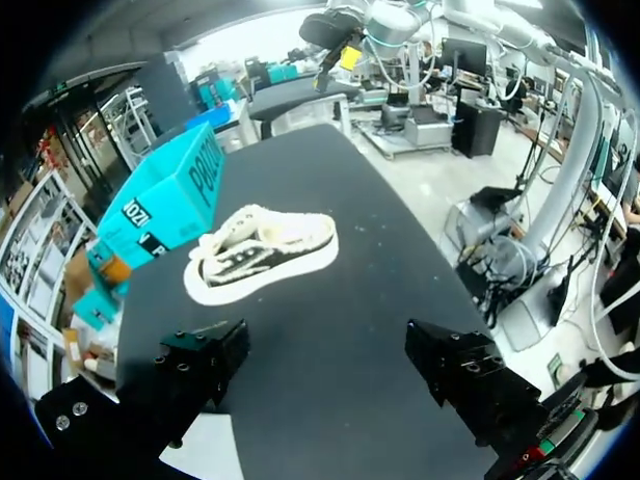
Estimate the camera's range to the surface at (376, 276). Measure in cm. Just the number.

30.5

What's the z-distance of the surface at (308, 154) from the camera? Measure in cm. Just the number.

58.1

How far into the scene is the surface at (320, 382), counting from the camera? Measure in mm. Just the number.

224

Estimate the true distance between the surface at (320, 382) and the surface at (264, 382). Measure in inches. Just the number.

2.9

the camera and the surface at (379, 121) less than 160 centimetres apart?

No

